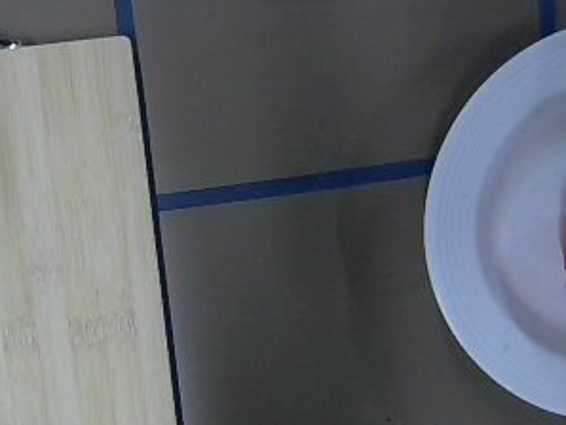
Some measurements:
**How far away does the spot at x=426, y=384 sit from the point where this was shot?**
21.1in

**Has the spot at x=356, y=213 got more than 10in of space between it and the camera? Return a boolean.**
true

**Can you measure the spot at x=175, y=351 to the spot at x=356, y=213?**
5.3in

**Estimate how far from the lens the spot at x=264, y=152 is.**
20.5in

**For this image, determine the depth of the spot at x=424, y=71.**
21.0in

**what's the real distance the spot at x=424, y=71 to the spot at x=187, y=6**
5.6in

